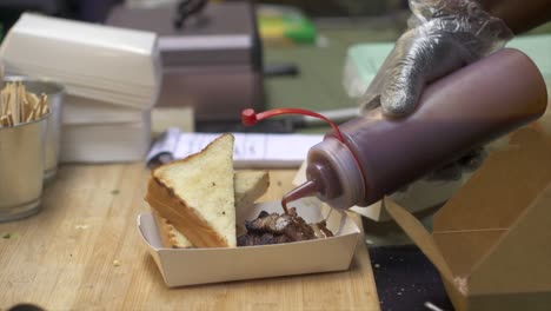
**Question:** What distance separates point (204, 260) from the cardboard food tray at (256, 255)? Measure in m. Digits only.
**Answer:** 0.042

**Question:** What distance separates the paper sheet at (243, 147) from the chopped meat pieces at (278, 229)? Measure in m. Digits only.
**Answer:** 0.269

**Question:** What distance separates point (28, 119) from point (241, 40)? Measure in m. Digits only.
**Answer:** 0.361

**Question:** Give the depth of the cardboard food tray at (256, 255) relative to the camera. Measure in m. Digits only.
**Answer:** 1.005

